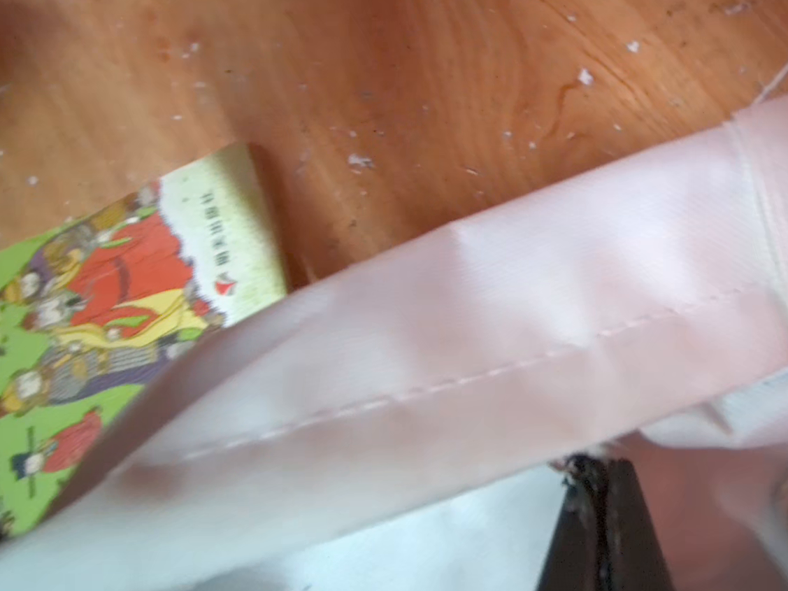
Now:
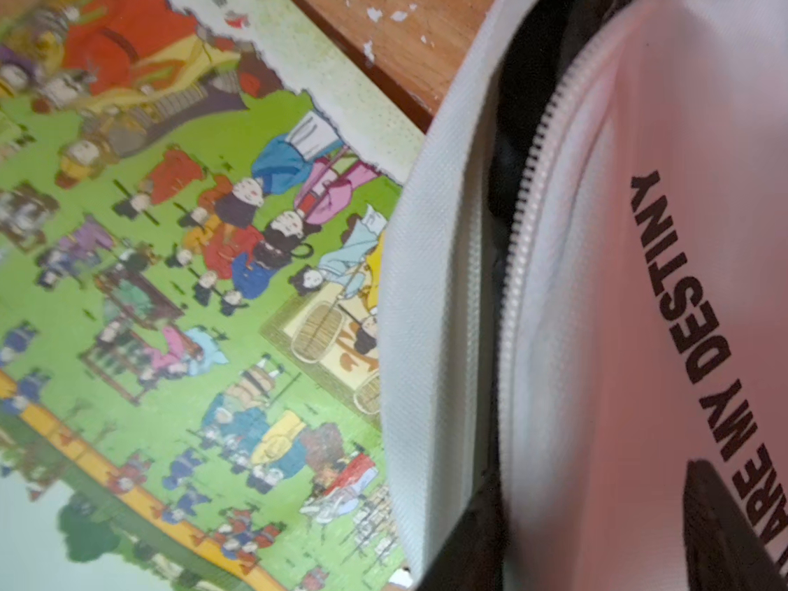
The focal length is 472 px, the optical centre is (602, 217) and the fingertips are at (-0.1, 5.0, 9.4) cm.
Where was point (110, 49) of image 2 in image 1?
[111, 280]
